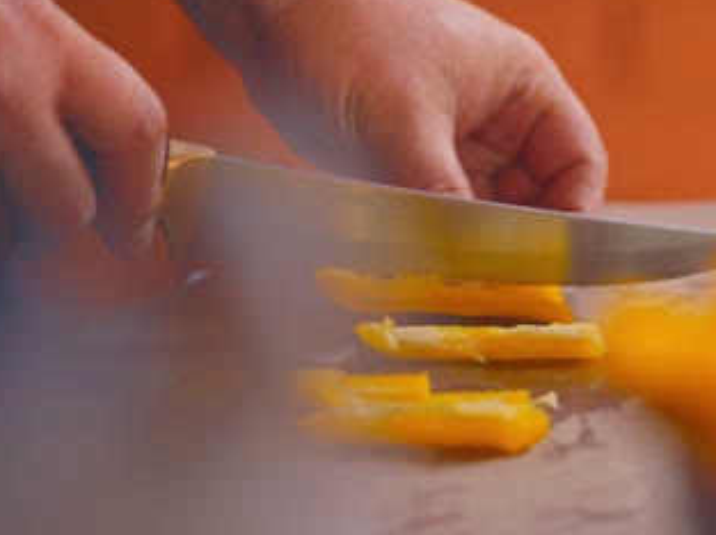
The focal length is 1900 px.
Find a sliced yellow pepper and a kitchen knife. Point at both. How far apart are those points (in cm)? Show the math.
Sliced yellow pepper: at (442, 296), depth: about 64.9 cm
Kitchen knife: at (408, 229), depth: about 62.7 cm
Gap across the image: about 2.5 cm
Depth gap = 64.9 - 62.7 = 2.2 cm
Distance = sqrt(gap across the image^2 + depth gap^2) = sqrt(2.5^2 + 2.2^2) = 3.3 cm
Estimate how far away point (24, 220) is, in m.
0.601
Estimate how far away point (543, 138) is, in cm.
79.6
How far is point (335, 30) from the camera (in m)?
0.764
